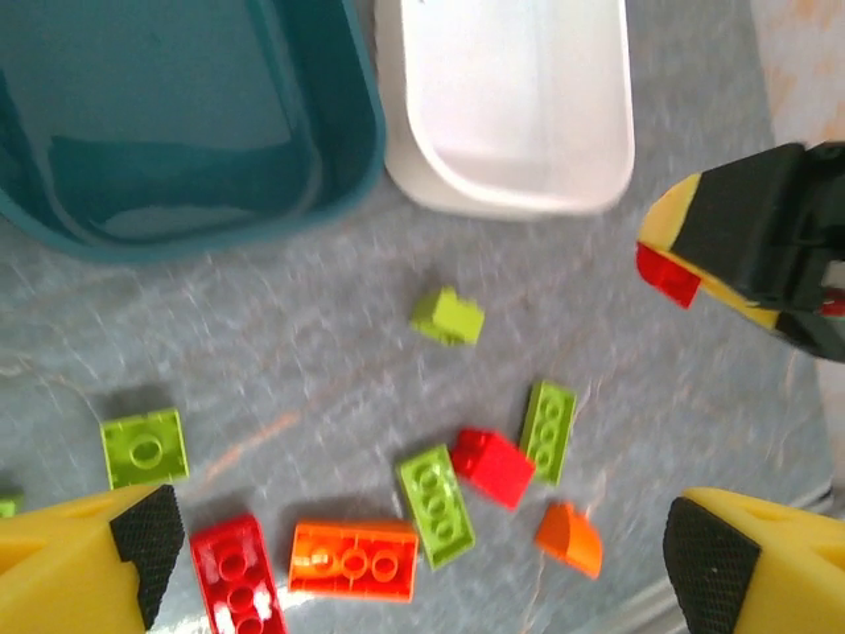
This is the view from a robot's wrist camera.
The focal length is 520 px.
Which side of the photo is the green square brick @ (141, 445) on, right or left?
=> Left.
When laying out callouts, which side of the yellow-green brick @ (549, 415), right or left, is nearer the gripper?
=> Left.
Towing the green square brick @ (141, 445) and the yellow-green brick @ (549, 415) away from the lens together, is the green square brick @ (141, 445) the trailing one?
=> Yes.
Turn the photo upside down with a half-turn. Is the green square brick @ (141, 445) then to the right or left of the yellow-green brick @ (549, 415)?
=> Right.
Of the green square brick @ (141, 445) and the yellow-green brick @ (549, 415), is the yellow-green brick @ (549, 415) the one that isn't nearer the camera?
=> Yes.
